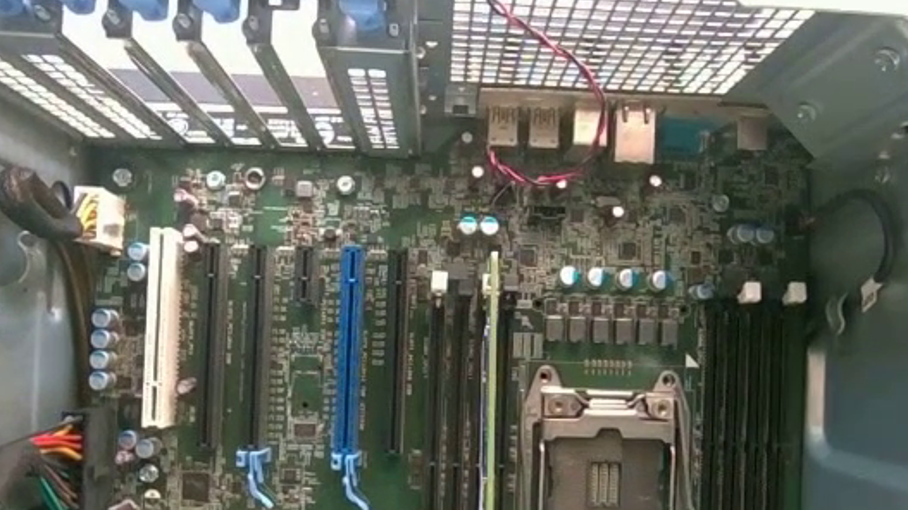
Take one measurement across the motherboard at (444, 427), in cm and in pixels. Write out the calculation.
Physical size ≈ 30.2 cm
Edge pixels: (121, 435), (796, 419)
Apparent size = sqrt((796 - 121)^2 + (435 - 419)^2) = 675 px
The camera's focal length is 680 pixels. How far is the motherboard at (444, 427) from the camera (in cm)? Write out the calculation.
Distance = focal length * physical size / apparent size = 680 * 30.2 / 675 = 30.4 cm
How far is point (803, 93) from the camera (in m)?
0.238
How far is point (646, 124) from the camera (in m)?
0.279
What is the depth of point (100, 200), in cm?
28.2
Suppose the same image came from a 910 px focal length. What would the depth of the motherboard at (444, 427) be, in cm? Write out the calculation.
Distance = focal length * physical size / apparent size = 910 * 30.2 / 675 = 40.7 cm
